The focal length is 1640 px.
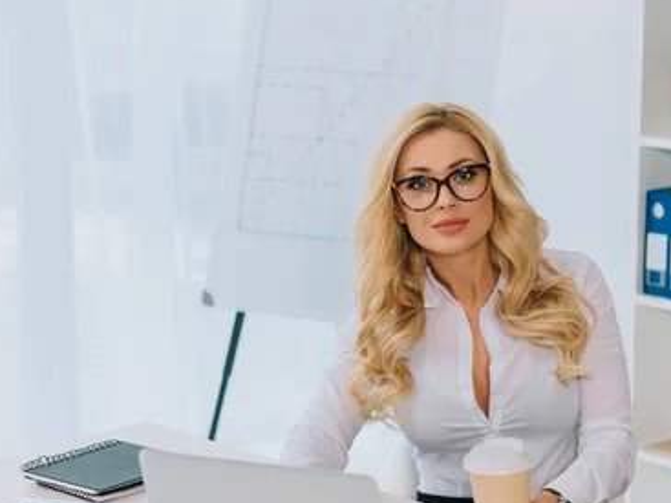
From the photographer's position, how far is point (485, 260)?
8.76 feet

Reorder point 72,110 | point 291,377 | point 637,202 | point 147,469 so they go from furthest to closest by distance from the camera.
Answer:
1. point 291,377
2. point 72,110
3. point 637,202
4. point 147,469

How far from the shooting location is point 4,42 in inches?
162

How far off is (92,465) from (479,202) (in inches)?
29.0

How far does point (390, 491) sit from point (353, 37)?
1467mm

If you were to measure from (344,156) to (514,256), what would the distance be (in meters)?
1.29

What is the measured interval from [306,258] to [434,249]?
51.6 inches

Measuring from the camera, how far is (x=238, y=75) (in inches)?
158

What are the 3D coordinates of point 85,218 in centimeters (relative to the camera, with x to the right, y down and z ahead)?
(-67, -9, 439)

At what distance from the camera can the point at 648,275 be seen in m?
3.68

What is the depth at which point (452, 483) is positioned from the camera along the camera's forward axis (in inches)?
106

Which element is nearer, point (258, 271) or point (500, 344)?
point (500, 344)

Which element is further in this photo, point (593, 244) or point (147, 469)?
point (593, 244)

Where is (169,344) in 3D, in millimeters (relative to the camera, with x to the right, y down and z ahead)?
(-472, 265, 4651)

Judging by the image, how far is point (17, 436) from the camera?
168 inches

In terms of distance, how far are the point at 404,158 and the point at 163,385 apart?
218 cm

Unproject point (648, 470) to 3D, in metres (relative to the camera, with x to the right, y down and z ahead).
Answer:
(0.73, 0.51, 3.81)

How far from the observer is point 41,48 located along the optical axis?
420 cm

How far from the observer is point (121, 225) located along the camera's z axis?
4473 mm

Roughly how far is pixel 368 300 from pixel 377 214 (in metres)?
0.14

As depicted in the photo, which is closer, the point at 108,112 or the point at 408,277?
the point at 408,277

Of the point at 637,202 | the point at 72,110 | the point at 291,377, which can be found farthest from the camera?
the point at 291,377

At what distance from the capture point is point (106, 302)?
447 cm
